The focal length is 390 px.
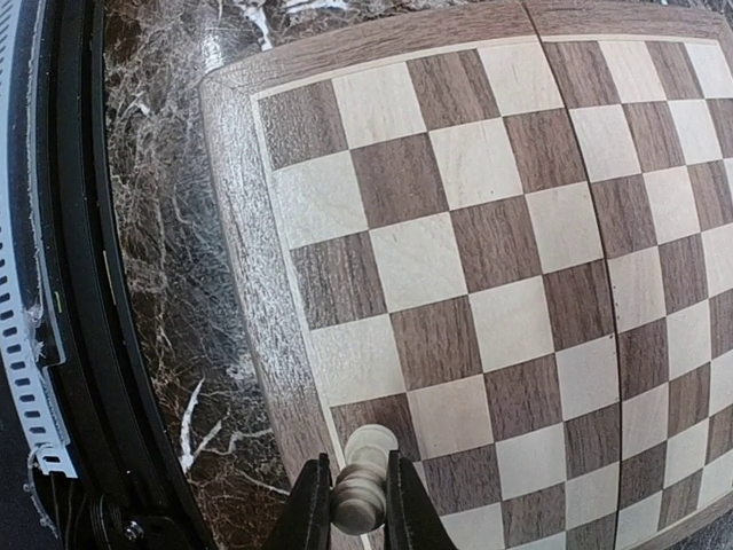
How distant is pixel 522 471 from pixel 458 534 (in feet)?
0.133

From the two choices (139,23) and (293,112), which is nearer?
(293,112)

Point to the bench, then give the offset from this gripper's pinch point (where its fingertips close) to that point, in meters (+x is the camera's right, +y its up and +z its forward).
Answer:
(172, 229), offset (-0.087, 0.074, 0.077)

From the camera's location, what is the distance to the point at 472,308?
0.138 metres

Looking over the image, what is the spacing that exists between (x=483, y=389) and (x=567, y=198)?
79 mm

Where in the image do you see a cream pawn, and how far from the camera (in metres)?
(364, 470), 0.087 metres

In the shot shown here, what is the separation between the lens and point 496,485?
140 millimetres

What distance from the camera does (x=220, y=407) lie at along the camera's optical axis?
173mm

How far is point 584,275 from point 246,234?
0.130 metres

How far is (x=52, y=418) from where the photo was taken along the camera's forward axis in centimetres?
18.0

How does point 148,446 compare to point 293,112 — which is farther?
point 148,446

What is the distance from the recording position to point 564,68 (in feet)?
0.425

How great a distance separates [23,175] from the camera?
0.574 feet

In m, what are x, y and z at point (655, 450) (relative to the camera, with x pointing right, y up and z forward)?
(0.140, -0.082, 0.133)

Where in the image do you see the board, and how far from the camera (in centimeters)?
(246,309), 14.5 centimeters

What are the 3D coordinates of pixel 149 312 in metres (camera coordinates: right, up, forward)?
(-0.101, -0.018, 0.174)

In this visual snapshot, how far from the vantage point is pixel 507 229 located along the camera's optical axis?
13.5 centimetres

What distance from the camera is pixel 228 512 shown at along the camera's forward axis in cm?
17.7

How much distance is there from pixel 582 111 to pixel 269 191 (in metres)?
0.128
